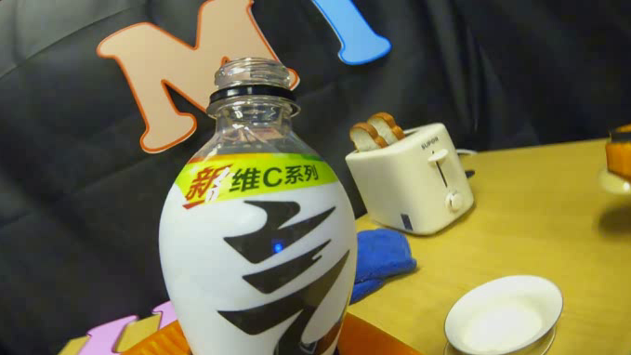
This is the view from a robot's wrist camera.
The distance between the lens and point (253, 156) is 7.7 centimeters.
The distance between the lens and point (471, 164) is 75.4 centimeters.
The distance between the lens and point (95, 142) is 51.5 centimeters.
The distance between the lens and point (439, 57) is 77.2 centimeters.
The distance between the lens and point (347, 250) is 7.8 centimeters.
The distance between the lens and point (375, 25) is 71.9 centimeters.
